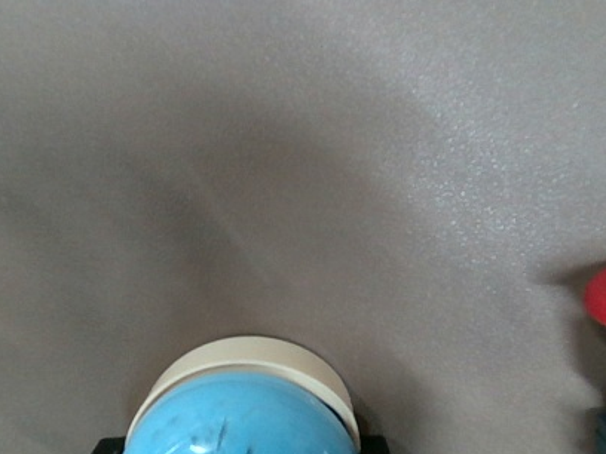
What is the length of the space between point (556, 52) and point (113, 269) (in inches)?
4.66

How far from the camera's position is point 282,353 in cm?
14.1

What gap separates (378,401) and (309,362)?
0.022m

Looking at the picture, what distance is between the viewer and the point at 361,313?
5.74 inches

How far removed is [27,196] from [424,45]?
0.103m

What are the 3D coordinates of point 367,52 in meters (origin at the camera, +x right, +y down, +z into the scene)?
(0.015, -0.041, 0.136)

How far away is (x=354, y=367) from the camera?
0.485ft

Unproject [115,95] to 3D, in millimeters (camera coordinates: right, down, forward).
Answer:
(-45, -32, 138)

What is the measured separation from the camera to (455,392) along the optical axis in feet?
0.487

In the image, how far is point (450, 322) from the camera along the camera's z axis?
146 millimetres

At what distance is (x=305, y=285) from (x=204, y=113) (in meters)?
0.049

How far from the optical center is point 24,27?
13.6 cm

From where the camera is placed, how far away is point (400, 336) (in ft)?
0.480

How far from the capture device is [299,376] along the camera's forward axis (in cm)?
13.7

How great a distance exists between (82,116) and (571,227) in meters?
0.122

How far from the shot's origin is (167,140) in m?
0.140

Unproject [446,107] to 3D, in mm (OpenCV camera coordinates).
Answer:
(34, -28, 138)

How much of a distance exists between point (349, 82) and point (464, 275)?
0.055 m
